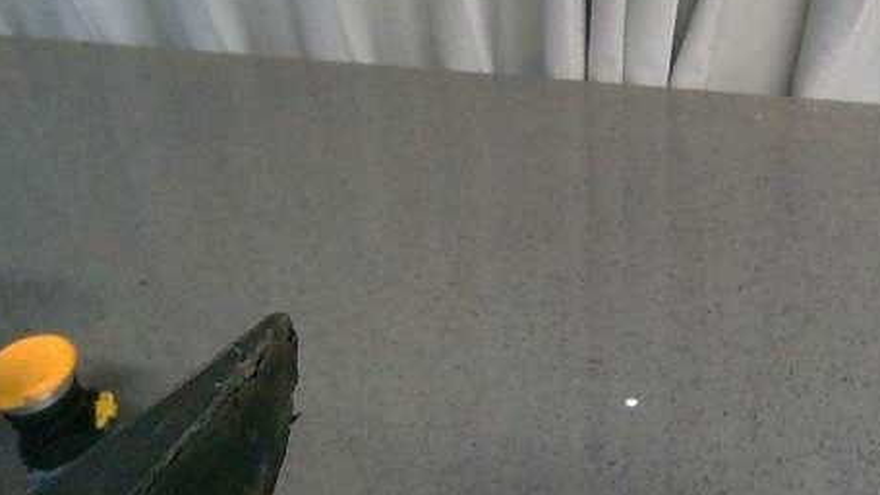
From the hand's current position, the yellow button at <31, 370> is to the left.
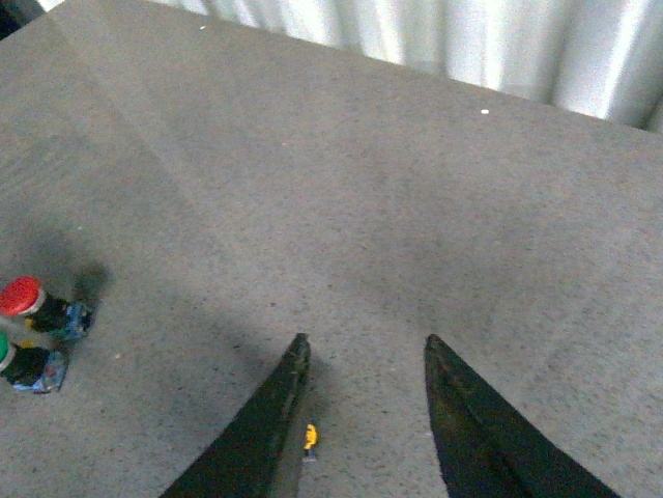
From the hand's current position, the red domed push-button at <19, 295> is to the left.
